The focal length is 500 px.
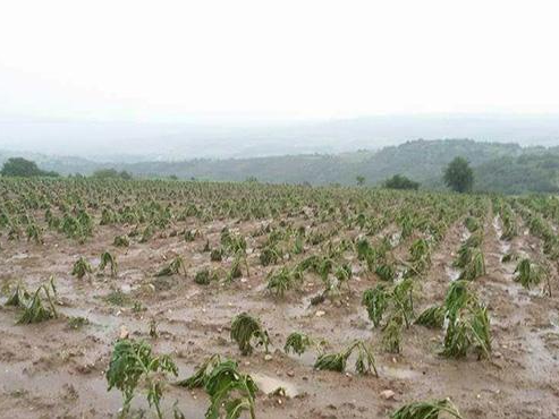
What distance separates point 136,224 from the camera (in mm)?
18110

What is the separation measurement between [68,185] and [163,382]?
36.0m

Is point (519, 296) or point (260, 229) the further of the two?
point (260, 229)

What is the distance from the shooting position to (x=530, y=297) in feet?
33.1

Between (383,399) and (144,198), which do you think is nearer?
(383,399)

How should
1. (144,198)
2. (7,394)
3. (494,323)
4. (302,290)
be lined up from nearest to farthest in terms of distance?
(7,394), (494,323), (302,290), (144,198)

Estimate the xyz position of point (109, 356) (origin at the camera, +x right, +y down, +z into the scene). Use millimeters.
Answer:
(-2321, 2003, 6698)

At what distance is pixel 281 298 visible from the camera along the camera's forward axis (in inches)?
372

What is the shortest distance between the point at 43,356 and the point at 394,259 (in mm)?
8523

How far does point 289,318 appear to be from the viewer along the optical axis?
8.47 meters

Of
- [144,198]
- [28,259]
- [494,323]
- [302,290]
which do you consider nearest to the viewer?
[494,323]

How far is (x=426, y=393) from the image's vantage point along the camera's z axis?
6.00 m

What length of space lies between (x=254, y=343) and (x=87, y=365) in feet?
7.50

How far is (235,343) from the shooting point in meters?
7.29

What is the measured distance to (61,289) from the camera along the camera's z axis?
9.79m

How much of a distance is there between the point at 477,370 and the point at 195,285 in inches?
223

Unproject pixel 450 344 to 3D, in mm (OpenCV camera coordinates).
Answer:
(2335, 1852, 6891)

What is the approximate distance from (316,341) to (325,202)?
21.6 metres

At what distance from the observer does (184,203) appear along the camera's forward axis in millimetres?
27909

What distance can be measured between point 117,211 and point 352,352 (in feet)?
61.4

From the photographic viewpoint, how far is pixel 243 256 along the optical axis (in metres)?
11.7

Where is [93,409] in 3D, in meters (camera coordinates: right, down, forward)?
(-2.05, 2.20, 5.40)
